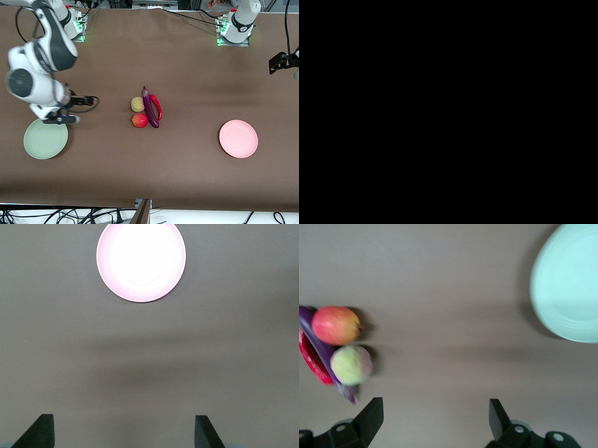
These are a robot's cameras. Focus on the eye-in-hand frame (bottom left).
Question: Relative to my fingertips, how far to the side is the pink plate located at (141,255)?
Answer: right by 1.1 centimeters

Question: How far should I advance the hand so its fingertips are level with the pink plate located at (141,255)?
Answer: approximately 39.5 centimeters

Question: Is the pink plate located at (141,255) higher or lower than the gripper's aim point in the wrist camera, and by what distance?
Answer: up by 19.8 centimeters

